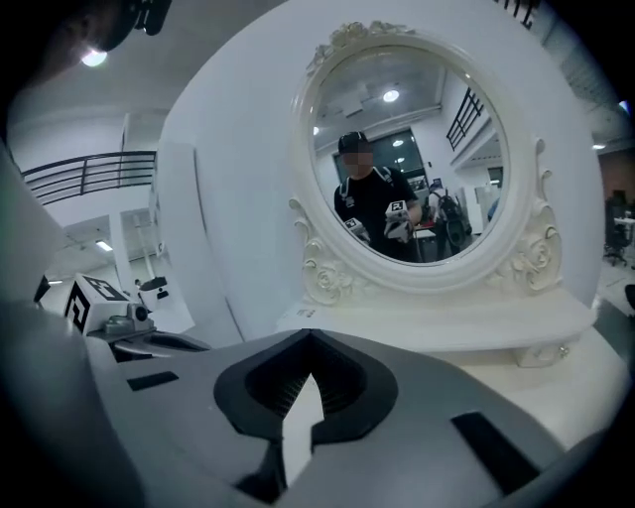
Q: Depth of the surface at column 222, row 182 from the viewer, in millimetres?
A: about 621 mm
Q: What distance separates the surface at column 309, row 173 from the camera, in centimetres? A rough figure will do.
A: about 36 cm
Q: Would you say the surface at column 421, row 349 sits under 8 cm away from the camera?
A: no
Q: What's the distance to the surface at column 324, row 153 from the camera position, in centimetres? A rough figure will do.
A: about 35 cm
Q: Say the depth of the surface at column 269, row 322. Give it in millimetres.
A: about 676 mm
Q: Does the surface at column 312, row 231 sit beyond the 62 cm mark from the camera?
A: no
